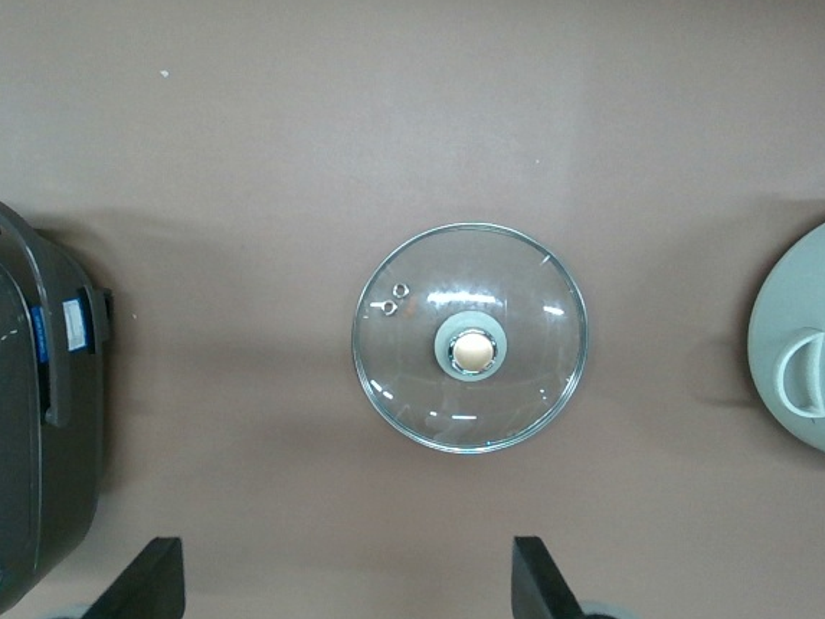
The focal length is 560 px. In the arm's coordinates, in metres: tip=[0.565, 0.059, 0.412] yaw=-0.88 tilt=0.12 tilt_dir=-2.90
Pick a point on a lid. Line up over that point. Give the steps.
Lid: pixel (471, 331)
Spot straight below the gripper: (396, 318)
Error right in the image ≈ 0.073 m
Error up in the image ≈ -0.009 m
Image right, in the arm's axes = (cos(yaw), sin(yaw)) = (cos(-0.88), sin(-0.88)) = (0.637, -0.771)
Image up, in the arm's axes = (-sin(yaw), cos(yaw)) = (0.771, 0.637)
Move = error right × image right + error up × image up = 0.073 × (0.637, -0.771) + (-0.009) × (0.771, 0.637) = (0.040, -0.062) m
New position = tip + move = (0.565, 0.059) + (0.040, -0.062) = (0.605, -0.003) m
Distance to move = √(0.040² + (-0.062)²) = 0.074 m
Lined up already (within 0.02 m)? 0.074 ≥ 0.02, so no
